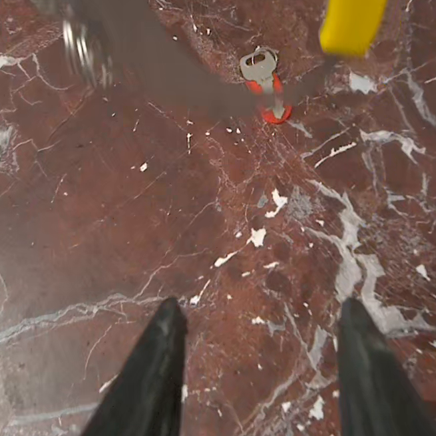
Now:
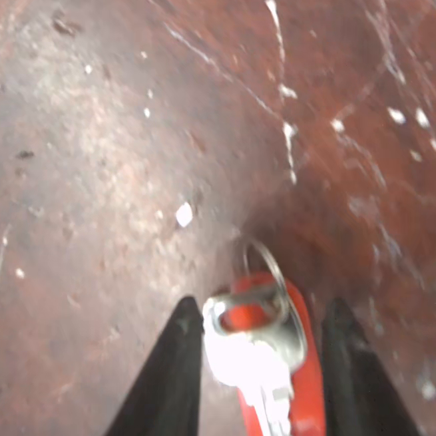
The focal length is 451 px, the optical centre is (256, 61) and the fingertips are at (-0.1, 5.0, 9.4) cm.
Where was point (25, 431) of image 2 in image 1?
[51, 268]
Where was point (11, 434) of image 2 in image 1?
[43, 270]
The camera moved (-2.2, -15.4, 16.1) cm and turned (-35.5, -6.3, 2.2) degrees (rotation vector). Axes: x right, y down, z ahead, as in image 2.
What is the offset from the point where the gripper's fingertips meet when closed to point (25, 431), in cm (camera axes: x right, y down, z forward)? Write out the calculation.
Same point in image 1: (51, 268)
Lens distortion: small
With the camera's turn undone = (51, 268) rotated by (35.5, 6.3, -2.2) degrees = (124, -22)
Parallax in y = -22 - 431 = -453 px
Pixels from centre = -22 - 61 = -83 px
Depth = (focal length * move down - pixels from centre * move ahead) / parallax = (451 * (-15.4) - (-83) * 16.1) / (-453) = (-6945.4 - (-1336.3)) / (-453) = -5609.1 / (-453) = 12.4 cm
Right of the camera ~ -6.4 cm
Down from the camera ~ 9.6 cm
Offset = (right, down, depth) - fingertips = (-6.4, 9.6, 12.4) - (-0.1, 5.0, 9.4) = (-6.3, 4.6, 3.0) cm
Between the fingers? no
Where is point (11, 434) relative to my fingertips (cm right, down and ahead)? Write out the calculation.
Same point in image 1: (43, 270)
Lens distortion: small
With the camera's turn undone = (43, 270) rotated by (35.5, 6.3, -2.2) degrees = (118, -20)
Parallax in y = -20 - 434 = -454 px
Pixels from centre = -20 - 61 = -81 px
Depth = (focal length * move down - pixels from centre * move ahead) / parallax = (451 * (-15.4) - (-81) * 16.1) / (-454) = (-6945.4 - (-1304.1)) / (-454) = -5641.3 / (-454) = 12.4 cm
Right of the camera ~ -6.7 cm
Down from the camera ~ 9.7 cm
Offset = (right, down, depth) - fingertips = (-6.7, 9.7, 12.4) - (-0.1, 5.0, 9.4) = (-6.6, 4.7, 3.0) cm
Between the fingers? no
